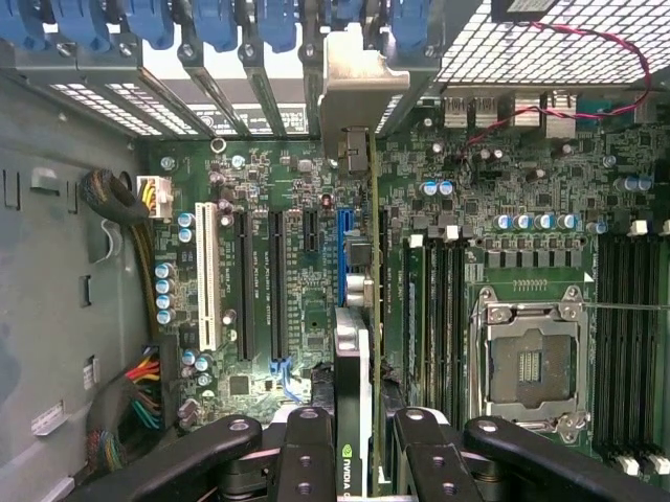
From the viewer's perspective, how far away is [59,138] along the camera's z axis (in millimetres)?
177

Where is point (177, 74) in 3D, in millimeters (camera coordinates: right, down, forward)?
(-59, -69, 155)

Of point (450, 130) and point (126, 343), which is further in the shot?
point (450, 130)

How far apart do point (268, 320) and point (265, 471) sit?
0.548 feet

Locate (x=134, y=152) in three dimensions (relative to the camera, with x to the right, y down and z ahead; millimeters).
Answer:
(-120, -63, 246)

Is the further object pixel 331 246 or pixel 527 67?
pixel 331 246

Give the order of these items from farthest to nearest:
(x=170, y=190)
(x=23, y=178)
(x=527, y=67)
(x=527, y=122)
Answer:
1. (x=170, y=190)
2. (x=527, y=122)
3. (x=527, y=67)
4. (x=23, y=178)

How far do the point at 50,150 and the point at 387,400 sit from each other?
0.169 meters

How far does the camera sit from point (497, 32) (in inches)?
6.35

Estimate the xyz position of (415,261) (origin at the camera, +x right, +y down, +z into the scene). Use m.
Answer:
(0.049, 0.004, 0.252)

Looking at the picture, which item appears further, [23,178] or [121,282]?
[121,282]

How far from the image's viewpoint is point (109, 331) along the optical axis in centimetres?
21.5

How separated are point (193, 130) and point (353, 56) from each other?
5.25 inches

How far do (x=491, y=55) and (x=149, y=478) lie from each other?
20.0 centimetres

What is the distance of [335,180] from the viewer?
0.838 ft

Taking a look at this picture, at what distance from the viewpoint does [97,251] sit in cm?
20.7

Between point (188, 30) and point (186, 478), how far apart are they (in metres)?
0.137

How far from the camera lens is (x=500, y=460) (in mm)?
92

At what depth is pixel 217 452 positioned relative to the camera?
88 mm

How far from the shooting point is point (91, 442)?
0.619ft

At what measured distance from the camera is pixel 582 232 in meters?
0.262

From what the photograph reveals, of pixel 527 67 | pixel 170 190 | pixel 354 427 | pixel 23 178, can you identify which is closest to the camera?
pixel 354 427

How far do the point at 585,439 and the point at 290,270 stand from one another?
226 mm
